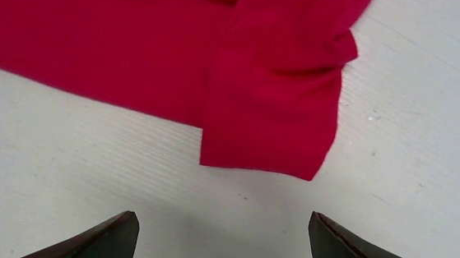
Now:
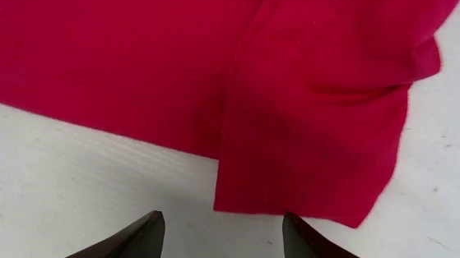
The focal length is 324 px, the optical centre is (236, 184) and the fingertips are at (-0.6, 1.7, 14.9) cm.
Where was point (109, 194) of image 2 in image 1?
[121, 157]
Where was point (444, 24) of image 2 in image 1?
[357, 23]
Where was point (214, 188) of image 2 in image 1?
[200, 149]
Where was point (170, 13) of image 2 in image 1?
[167, 20]
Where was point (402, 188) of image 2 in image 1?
[346, 152]
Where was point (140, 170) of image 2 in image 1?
[144, 138]
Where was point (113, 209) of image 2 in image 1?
[123, 170]
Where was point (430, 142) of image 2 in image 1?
[365, 115]
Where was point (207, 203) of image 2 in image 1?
[195, 161]
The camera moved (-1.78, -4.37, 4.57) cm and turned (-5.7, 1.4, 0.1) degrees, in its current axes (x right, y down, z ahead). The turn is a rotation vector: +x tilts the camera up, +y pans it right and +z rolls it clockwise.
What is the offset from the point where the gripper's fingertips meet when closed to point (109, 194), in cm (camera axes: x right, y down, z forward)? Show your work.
Match in image 1: (121, 157)
Lens distortion: small
Without the rotation = (121, 157) rotated by (5.7, -1.4, -0.1) degrees = (110, 124)
Disparity in y = 124 - 194 = -70 px
Pixels from centre = 124 - 184 = -60 px
Depth = (focal length * move down - pixels from centre * move ahead) / disparity = (324 * (-4.37) - (-60) * 4.57) / (-70) = (-1415.88 - (-274.2)) / (-70) = -1141.68 / (-70) = 16.3 cm
Right of the camera = (x - centre x) * depth / focal length = (109 - 236) * 16.3 / 324 = -6.4 cm
Down from the camera = (y - centre y) * depth / focal length = (194 - 184) * 16.3 / 324 = 0.5 cm
Offset = (right, down, depth) - fingertips = (-6.4, 0.5, 16.3) - (-0.6, 1.7, 14.9) = (-5.8, -1.2, 1.4) cm
Between the fingers? no
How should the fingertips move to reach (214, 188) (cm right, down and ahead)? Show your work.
Match in image 1: (200, 149)
Lens distortion: small
Without the rotation = (200, 149) rotated by (5.7, -1.4, -0.1) degrees = (191, 116)
Disparity in y = 116 - 188 = -72 px
Pixels from centre = 116 - 184 = -68 px
Depth = (focal length * move down - pixels from centre * move ahead) / disparity = (324 * (-4.37) - (-68) * 4.57) / (-72) = (-1415.88 - (-310.76)) / (-72) = -1105.12 / (-72) = 15.3 cm
Right of the camera = (x - centre x) * depth / focal length = (214 - 236) * 15.3 / 324 = -1.0 cm
Down from the camera = (y - centre y) * depth / focal length = (188 - 184) * 15.3 / 324 = 0.2 cm
Offset = (right, down, depth) - fingertips = (-1.0, 0.2, 15.3) - (-0.6, 1.7, 14.9) = (-0.4, -1.5, 0.4) cm
Between the fingers? maybe
